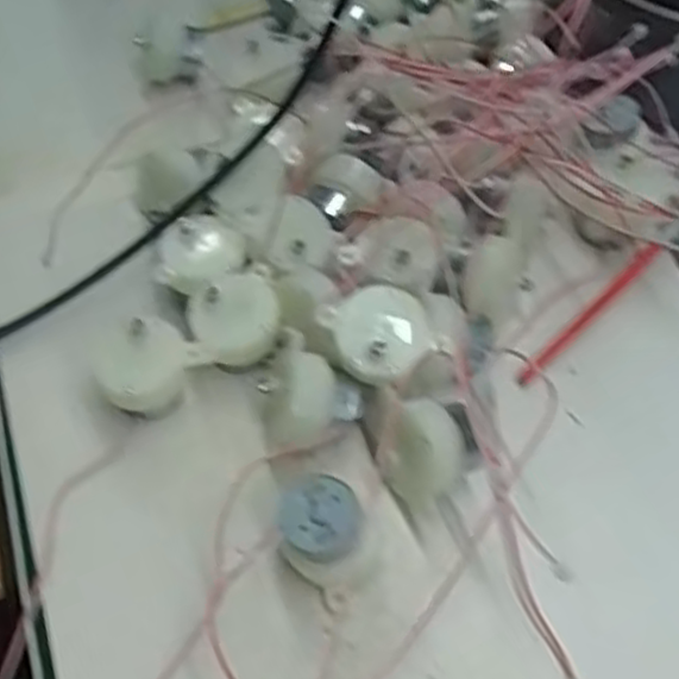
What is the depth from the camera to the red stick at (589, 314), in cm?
31.8
